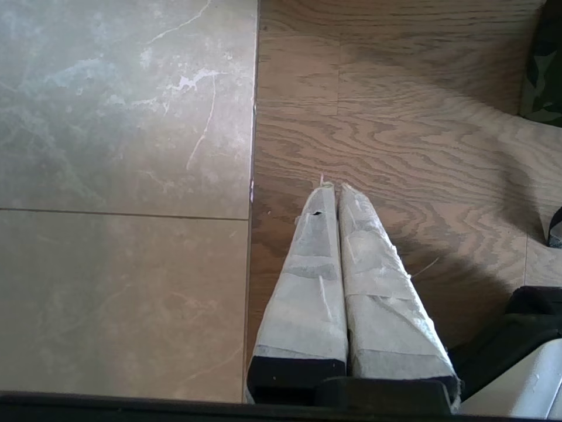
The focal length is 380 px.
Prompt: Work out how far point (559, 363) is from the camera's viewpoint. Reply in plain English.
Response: Somewhere near 33.3 centimeters.

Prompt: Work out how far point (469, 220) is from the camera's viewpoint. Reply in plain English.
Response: Somewhere near 58.4 centimeters.

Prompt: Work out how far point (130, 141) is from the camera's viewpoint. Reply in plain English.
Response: Somewhere near 62.0 centimeters.

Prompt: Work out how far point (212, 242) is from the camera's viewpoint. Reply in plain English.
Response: Somewhere near 61.0 centimeters.

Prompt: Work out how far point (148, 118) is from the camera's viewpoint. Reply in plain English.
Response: Somewhere near 61.9 centimeters.

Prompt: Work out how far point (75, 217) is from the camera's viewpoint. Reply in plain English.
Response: Somewhere near 62.9 centimeters.

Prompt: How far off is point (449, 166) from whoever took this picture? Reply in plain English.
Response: Around 58.6 centimeters.

